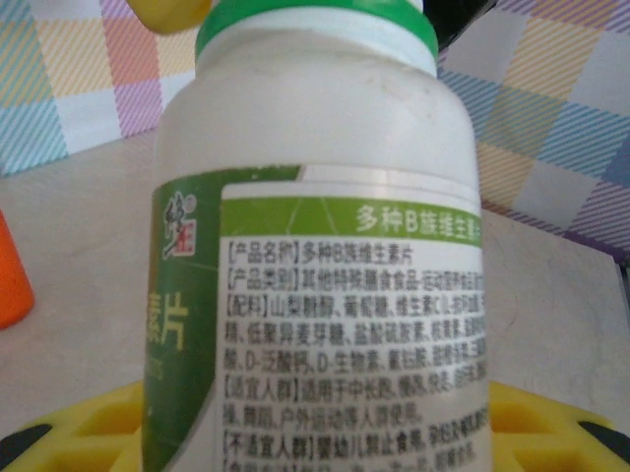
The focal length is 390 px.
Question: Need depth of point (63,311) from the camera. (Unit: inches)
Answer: The camera depth at point (63,311) is 13 inches.

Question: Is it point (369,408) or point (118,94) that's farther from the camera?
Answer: Of the two, point (369,408) and point (118,94), the farther is point (118,94).

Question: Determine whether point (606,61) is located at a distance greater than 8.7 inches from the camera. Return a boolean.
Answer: True

